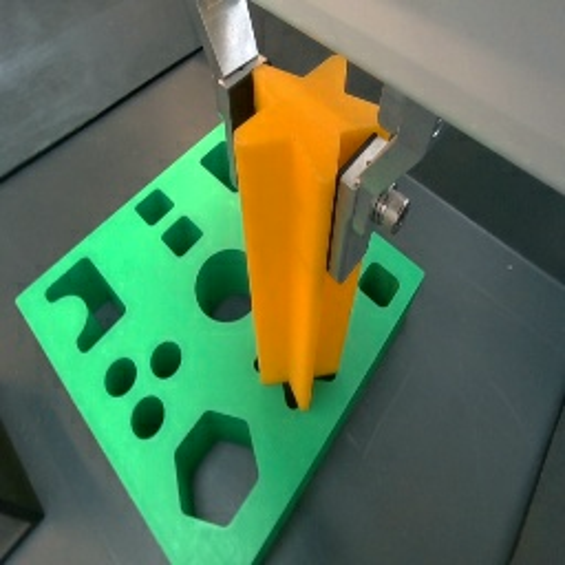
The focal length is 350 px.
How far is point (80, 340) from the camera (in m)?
0.256
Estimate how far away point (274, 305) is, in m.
0.170
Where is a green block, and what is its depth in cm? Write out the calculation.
Location: (146, 325)
Edges: (66, 256), (330, 436)
Span in pixels = √((330 − 66)² + (436 − 256)²) = 320 px
Physical span ≈ 23.7 cm
Depth = focal length × physical span / span in pixels = 350 × 23.7 / 320 = 25.9 cm
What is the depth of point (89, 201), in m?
0.382
